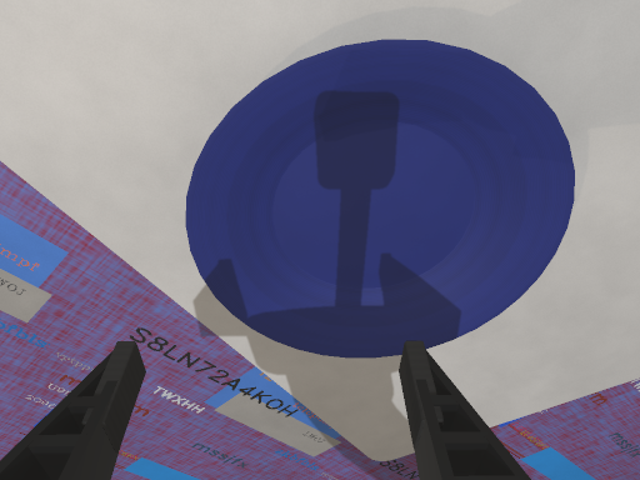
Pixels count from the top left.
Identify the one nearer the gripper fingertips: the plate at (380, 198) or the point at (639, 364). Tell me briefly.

Closest is the plate.

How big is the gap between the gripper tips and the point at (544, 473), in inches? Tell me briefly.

About 17.0 inches from the point at (544, 473).

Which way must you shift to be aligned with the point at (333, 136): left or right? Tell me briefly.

I'm going with right.

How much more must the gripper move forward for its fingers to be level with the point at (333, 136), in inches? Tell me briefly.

Approximately 4.4 inches.

